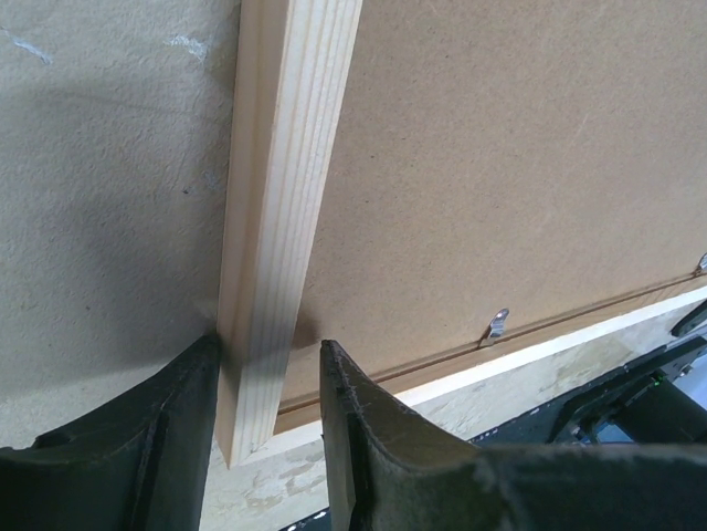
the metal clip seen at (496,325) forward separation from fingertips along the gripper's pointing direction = 4 cm
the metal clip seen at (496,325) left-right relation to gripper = Right
